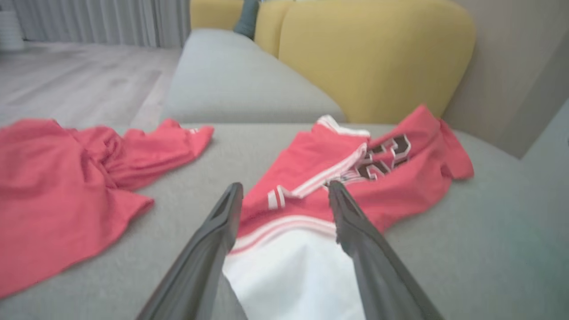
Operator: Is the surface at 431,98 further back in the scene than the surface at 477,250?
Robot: Yes.
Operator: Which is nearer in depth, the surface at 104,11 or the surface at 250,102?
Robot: The surface at 250,102.
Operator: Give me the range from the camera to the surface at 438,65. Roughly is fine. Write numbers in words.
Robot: Sixty centimetres.
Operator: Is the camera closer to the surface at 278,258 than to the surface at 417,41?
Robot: Yes.
